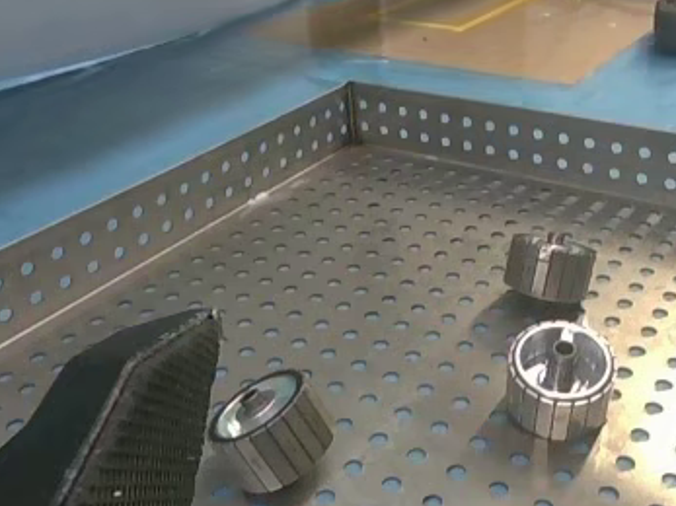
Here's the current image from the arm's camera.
Query: Need depth of the spot at pixel <353, 248> from the camera.
Result: About 36.5 cm
Query: Find the depth of the spot at pixel <302, 92>.
Result: About 57.9 cm
Query: Which is more close to camera, the spot at pixel <534, 425> or the spot at pixel <30, 479>?
Result: The spot at pixel <30, 479>
Query: At what distance from the camera does the spot at pixel <34, 211> appear?
Result: About 43.9 cm
Query: Which of the spot at pixel <466, 88> and the spot at pixel <651, 324> is at the greater distance from the camera?
Result: The spot at pixel <466, 88>
Query: Estimate the true distance between the spot at pixel <534, 425> and the spot at pixel <466, 88>.
Result: About 35.3 cm
